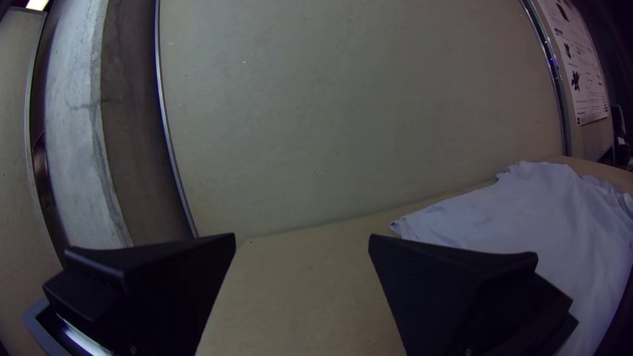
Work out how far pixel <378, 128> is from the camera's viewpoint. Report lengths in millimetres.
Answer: 539mm.
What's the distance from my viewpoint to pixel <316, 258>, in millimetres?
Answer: 394mm.
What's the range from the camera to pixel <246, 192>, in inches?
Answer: 23.1in.
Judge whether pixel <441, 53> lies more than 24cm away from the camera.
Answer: Yes.
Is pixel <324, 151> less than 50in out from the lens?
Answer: Yes.
